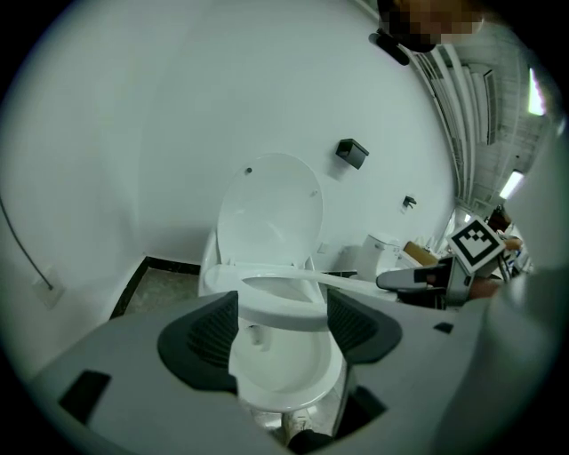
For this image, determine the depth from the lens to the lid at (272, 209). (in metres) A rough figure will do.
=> 0.45
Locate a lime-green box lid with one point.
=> no lime-green box lid in this image
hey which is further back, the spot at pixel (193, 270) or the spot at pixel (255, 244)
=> spot at pixel (193, 270)
